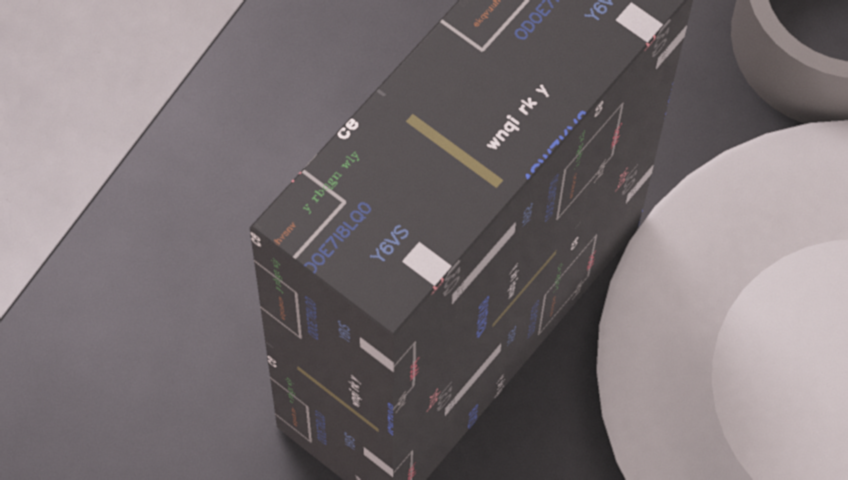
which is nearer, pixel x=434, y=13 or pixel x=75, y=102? pixel x=434, y=13
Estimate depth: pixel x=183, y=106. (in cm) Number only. 101.3
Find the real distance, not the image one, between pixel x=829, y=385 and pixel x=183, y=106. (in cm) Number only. 29.8
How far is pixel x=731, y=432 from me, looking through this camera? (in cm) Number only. 95.4
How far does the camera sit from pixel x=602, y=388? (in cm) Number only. 94.4
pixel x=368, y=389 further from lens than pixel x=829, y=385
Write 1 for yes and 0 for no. 0
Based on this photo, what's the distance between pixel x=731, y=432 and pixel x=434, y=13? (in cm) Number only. 22.8
